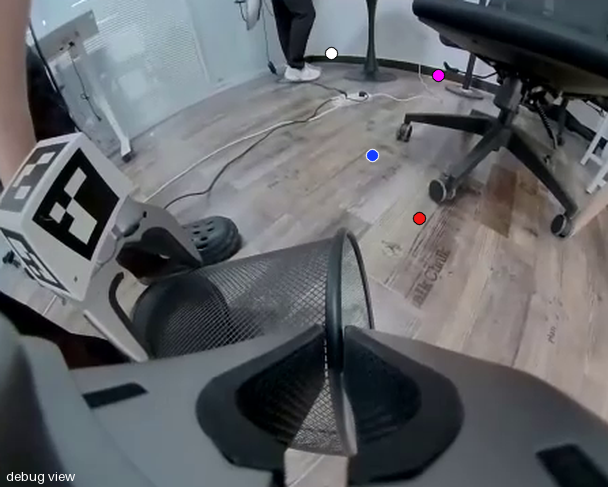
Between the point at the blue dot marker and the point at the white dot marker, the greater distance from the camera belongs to the point at the white dot marker.
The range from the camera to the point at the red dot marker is 0.458 meters.
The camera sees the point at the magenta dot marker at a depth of 1.273 meters.
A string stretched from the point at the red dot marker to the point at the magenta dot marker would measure 1.895 meters.
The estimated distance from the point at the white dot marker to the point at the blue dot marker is 2.236 meters.
